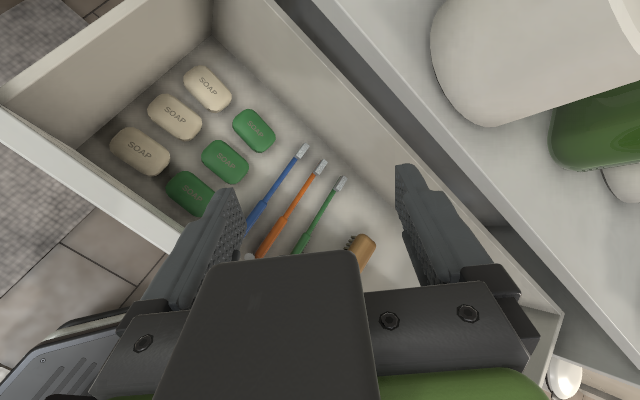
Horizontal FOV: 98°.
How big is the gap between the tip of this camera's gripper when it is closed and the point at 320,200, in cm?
27.7

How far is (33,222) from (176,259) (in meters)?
0.935

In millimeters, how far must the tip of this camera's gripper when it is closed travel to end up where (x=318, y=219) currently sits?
265

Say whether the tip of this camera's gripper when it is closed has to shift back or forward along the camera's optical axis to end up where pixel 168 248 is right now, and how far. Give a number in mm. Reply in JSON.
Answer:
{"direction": "forward", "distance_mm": 55}

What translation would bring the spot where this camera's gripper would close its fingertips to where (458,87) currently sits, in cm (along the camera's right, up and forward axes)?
(10.1, 7.9, 4.0)

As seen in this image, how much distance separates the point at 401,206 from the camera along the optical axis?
140 mm

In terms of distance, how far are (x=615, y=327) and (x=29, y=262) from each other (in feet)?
3.754

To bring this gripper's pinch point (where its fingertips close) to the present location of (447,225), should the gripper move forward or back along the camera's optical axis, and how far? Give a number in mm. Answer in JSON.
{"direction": "back", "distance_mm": 57}

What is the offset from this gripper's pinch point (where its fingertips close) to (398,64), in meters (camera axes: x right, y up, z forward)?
(0.058, 0.094, 0.038)

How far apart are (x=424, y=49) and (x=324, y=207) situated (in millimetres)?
262

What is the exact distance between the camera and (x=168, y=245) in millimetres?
214

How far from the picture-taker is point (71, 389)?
0.554m

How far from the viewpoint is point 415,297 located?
0.225 feet

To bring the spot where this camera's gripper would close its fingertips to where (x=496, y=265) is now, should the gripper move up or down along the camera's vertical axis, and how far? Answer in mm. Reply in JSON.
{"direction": "down", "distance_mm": 21}

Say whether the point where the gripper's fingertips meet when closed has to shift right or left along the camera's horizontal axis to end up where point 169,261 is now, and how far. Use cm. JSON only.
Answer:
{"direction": "left", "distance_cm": 5.7}

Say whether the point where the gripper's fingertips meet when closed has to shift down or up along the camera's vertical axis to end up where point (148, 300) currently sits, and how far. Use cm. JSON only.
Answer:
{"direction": "down", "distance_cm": 3.5}

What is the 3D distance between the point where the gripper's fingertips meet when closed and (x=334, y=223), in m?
0.287

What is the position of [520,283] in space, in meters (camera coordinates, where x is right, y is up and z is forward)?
(0.320, -0.133, 0.442)

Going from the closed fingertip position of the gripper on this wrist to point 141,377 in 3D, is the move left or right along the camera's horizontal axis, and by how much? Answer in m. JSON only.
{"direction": "left", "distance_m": 0.038}

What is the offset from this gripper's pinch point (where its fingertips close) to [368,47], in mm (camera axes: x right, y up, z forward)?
(36, 104, 35)
